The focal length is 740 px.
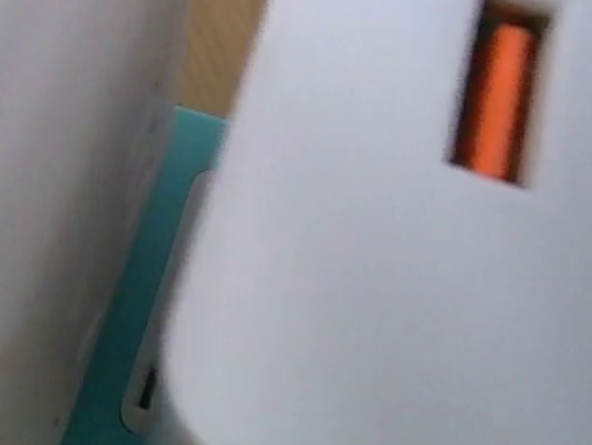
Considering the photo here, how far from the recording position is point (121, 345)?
97 millimetres

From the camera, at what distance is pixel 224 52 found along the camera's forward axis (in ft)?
0.444

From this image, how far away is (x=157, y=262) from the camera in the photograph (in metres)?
0.101

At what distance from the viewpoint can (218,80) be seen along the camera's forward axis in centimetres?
13.3

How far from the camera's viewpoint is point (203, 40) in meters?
0.135
